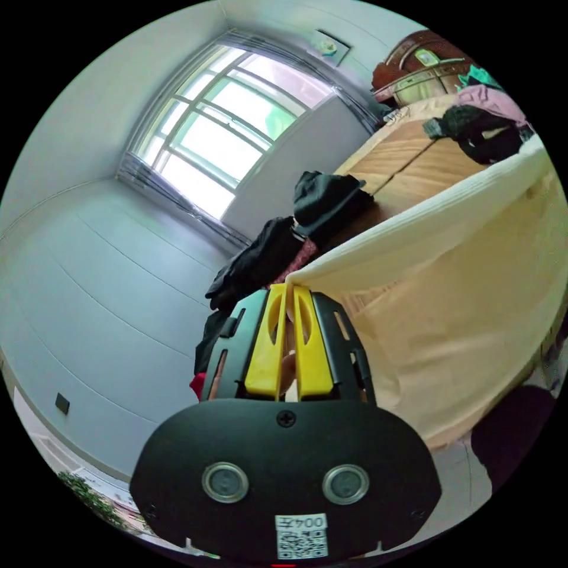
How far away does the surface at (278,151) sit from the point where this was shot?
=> 153.2 centimeters.
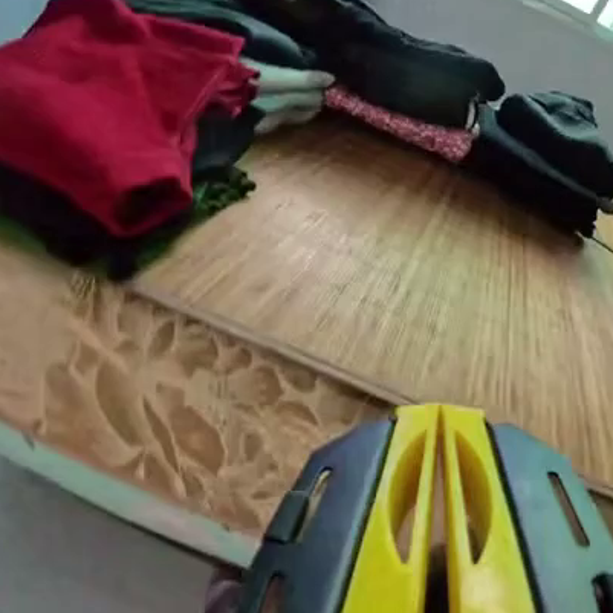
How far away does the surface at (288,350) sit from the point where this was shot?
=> 31.3 centimeters.
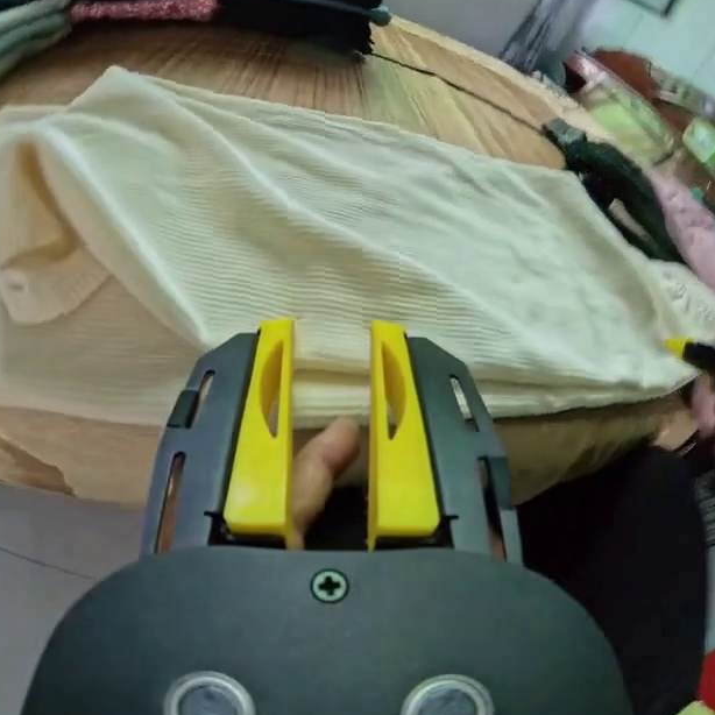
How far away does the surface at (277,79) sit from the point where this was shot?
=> 30.6 centimeters.
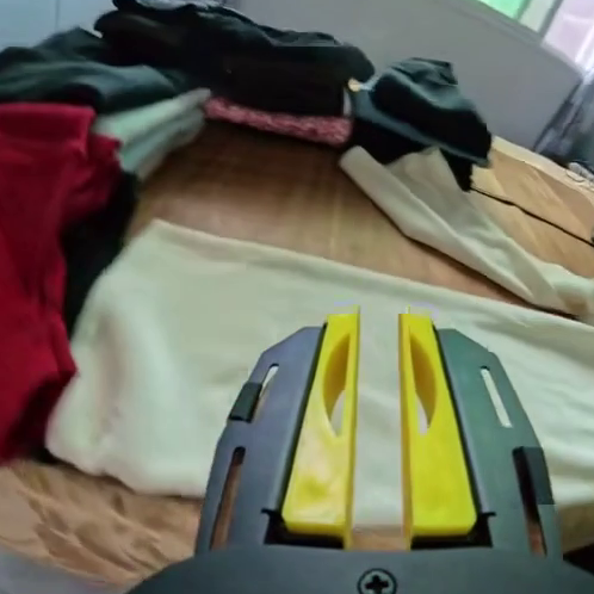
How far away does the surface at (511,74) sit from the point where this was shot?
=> 156.0 centimeters.
